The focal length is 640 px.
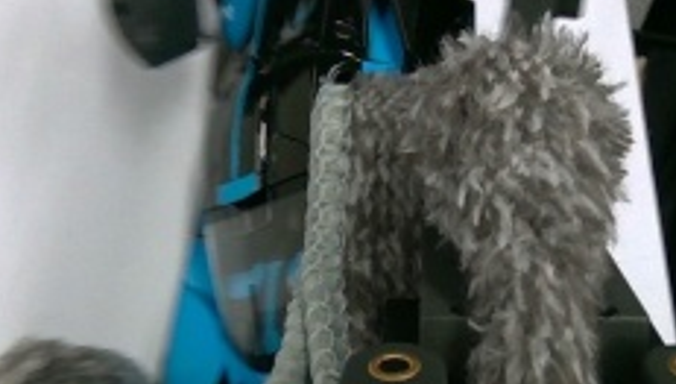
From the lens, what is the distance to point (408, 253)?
0.302 feet

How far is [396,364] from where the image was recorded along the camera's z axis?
2.78 inches

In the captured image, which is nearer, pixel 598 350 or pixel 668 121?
pixel 598 350

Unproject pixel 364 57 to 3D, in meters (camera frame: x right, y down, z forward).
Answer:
(0.005, -0.024, 0.115)

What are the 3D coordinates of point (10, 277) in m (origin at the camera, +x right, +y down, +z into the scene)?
(-0.077, 0.021, 0.166)

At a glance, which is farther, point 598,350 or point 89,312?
point 89,312

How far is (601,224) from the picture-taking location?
0.222ft

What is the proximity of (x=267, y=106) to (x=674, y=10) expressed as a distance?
442 millimetres

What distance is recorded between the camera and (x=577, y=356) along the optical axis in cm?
6.5

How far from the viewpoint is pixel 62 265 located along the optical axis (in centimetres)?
16.7

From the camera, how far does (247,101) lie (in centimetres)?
13.0

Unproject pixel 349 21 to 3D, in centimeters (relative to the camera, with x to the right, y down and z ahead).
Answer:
(0.3, -3.1, 12.1)

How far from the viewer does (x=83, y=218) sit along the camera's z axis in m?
0.172

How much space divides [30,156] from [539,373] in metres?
0.153

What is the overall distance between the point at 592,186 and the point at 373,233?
35 mm

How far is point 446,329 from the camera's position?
0.075 m

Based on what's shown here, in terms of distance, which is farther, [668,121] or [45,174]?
[668,121]

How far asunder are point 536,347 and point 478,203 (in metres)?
0.017

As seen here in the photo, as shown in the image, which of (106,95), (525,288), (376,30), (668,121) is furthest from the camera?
(668,121)

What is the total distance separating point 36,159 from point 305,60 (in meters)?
0.092

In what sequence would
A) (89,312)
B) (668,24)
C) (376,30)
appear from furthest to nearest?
(668,24)
(89,312)
(376,30)

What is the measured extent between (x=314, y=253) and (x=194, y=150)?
0.095 meters

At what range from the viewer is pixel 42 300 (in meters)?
0.164
